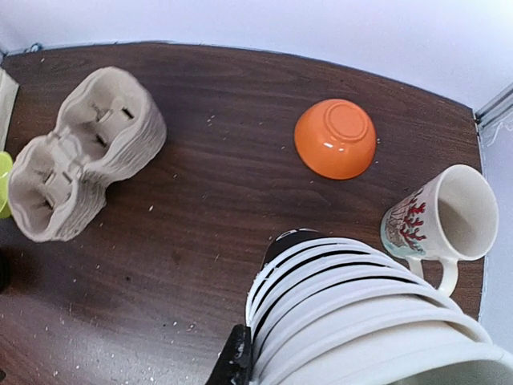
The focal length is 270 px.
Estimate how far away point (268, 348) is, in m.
0.073
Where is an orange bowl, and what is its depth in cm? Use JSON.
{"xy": [335, 138], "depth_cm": 31.6}
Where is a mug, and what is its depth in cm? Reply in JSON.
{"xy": [437, 215], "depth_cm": 20.4}
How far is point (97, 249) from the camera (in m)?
0.320
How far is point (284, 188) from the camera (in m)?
0.351
